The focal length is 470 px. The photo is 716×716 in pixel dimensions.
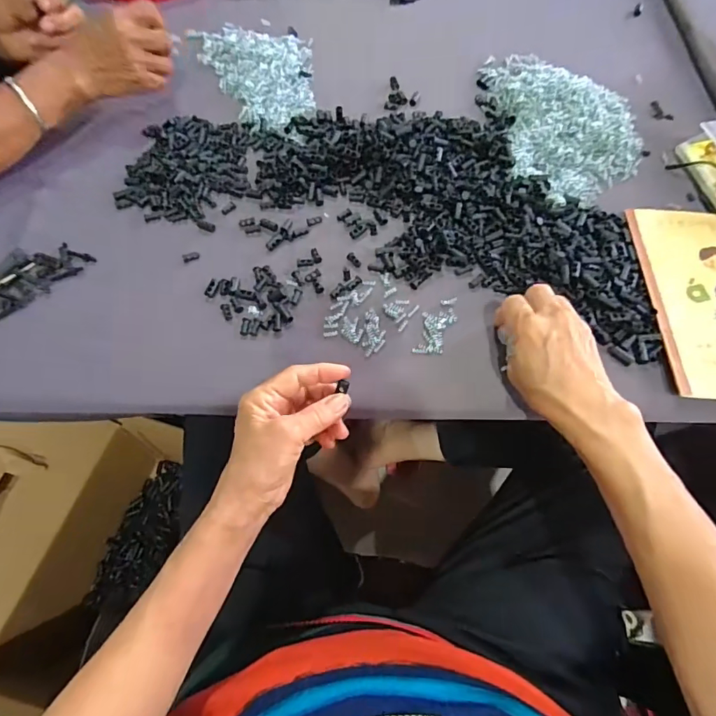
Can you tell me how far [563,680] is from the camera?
0.368 metres

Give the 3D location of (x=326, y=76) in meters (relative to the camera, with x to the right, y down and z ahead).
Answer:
(-0.042, -0.373, 0.634)

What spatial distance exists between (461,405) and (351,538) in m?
0.548

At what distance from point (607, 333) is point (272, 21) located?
0.661m

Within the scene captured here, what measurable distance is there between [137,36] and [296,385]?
19.51 inches

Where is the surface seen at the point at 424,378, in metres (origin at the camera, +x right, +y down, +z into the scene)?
(0.058, 0.018, 0.408)

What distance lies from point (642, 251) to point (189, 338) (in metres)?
0.440

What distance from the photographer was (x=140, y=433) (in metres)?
0.835

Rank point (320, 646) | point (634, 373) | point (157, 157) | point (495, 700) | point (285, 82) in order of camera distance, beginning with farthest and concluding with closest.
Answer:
point (285, 82), point (157, 157), point (634, 373), point (320, 646), point (495, 700)

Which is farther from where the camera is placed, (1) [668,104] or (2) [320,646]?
(1) [668,104]

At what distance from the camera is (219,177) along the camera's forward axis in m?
0.540

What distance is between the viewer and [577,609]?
402 mm

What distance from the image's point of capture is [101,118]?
60.0cm

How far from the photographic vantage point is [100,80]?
21.31 inches

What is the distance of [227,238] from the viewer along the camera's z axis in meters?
0.500

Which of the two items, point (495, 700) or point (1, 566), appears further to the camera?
point (1, 566)

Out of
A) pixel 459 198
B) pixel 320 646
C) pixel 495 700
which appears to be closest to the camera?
pixel 495 700

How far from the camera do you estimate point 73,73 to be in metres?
0.525

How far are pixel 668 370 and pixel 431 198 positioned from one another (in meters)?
0.272

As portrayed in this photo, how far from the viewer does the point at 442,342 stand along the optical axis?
422 mm

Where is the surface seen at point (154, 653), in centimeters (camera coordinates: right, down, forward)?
(-12.0, 17.4, 27.7)

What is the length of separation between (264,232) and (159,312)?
136mm

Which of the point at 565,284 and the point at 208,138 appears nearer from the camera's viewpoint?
the point at 565,284
